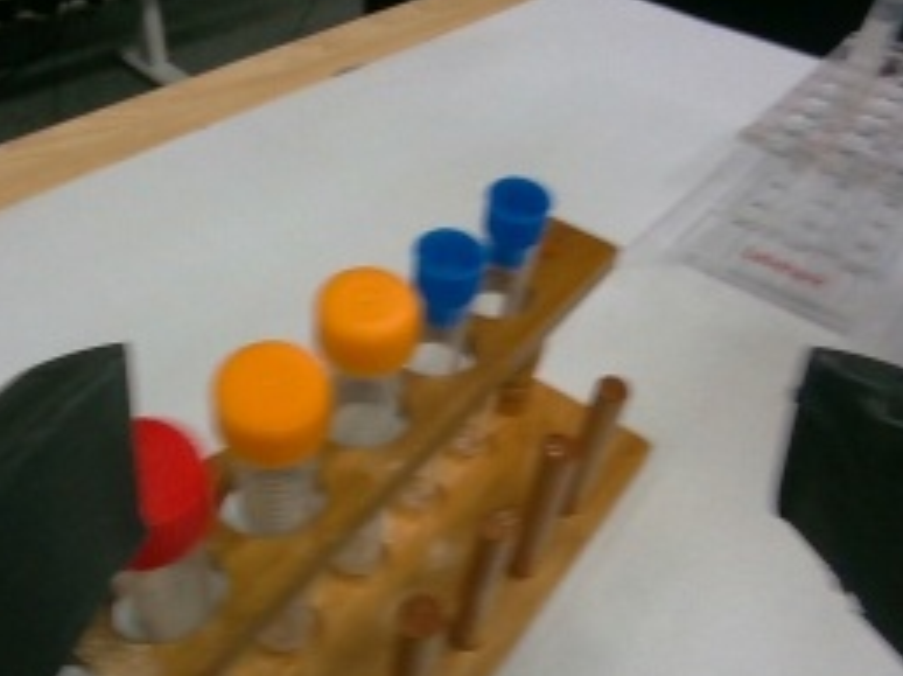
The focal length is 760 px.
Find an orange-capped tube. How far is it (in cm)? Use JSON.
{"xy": [369, 313], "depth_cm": 14.6}
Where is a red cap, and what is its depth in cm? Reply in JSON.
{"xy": [173, 488], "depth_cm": 12.5}
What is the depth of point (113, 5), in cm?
213.5
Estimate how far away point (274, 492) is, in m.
0.143
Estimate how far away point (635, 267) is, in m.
0.371
